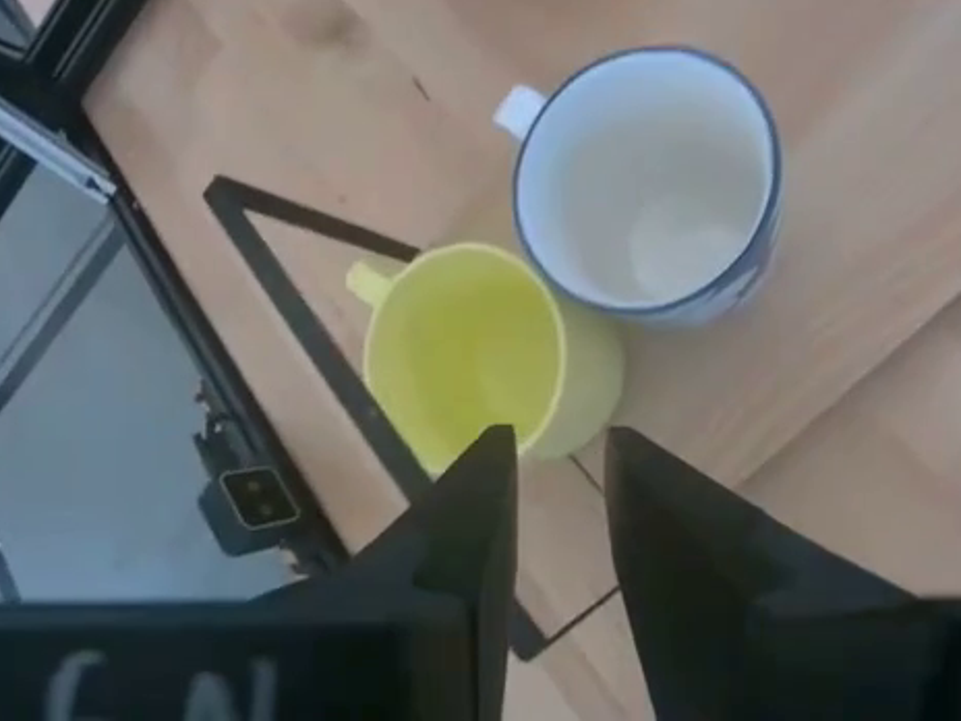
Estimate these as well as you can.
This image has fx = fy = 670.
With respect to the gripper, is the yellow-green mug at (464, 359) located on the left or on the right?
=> Looks like left.
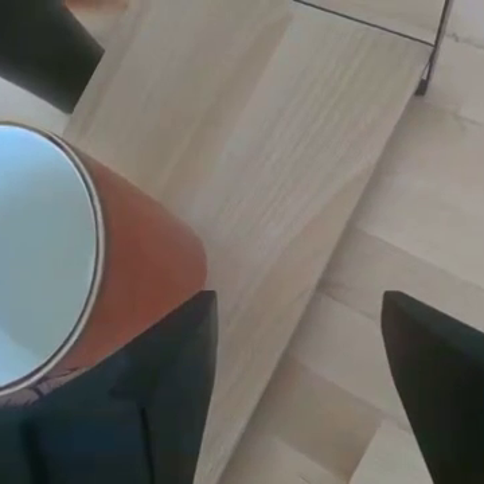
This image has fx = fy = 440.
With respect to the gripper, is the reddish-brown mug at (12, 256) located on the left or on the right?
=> Looks like left.
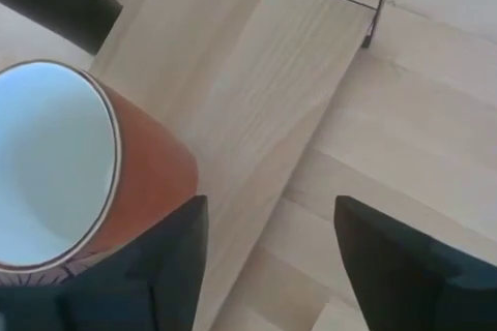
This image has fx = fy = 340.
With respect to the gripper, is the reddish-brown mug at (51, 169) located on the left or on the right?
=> Looks like left.
